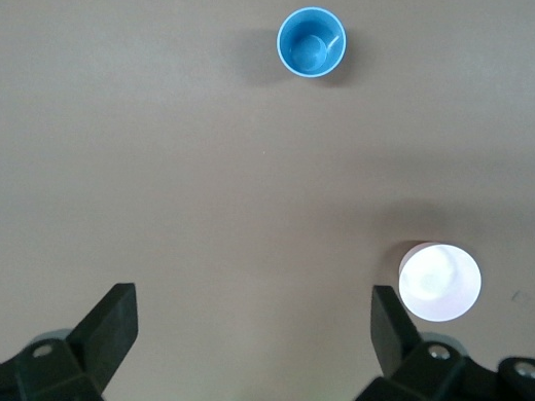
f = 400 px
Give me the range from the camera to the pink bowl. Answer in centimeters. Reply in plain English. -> The camera is 61 cm from the pink bowl.
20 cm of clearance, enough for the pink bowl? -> Yes.
